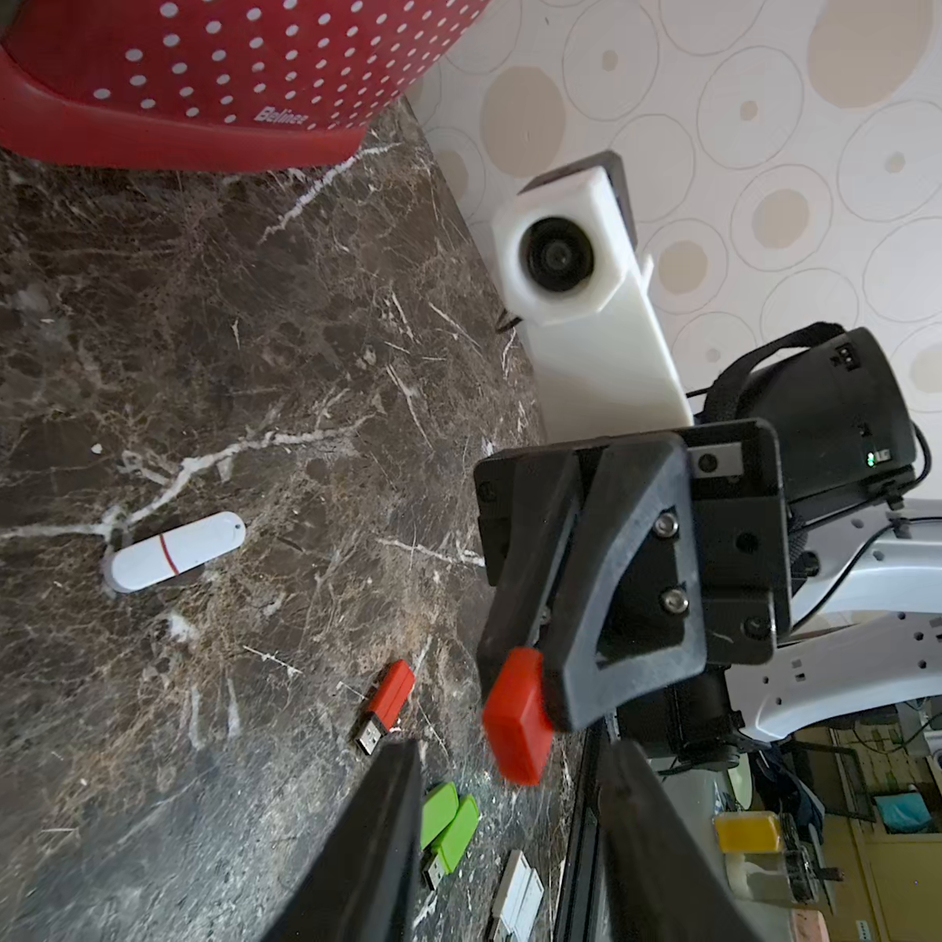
Gripper-to-red cap at x=516, y=724 alignment offset, please. In mm, please.
=> 2 mm to the right; 7 mm up
Is the gap between the fingertips and the red usb drive at x=381, y=714 smaller than 540 mm? Yes or no?
=> yes
please estimate depth for the red cap at x=516, y=724
In mm, please.
=> ~95 mm
